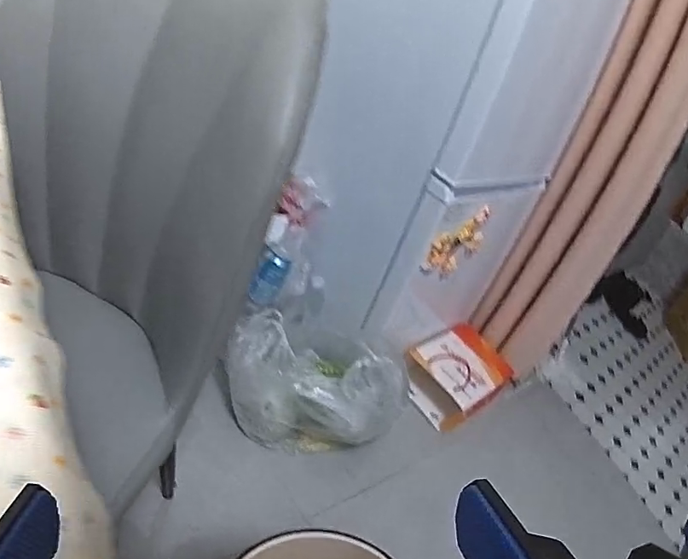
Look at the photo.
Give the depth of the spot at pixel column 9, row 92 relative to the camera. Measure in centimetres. 53.5 cm.
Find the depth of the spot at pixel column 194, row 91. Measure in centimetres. 52.5 cm.
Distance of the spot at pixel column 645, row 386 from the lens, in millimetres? 1825 mm.
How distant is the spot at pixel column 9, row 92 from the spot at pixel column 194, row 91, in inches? 10.1 in.
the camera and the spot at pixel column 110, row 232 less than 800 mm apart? Yep.
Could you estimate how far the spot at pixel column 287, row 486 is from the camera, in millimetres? 1014 mm.
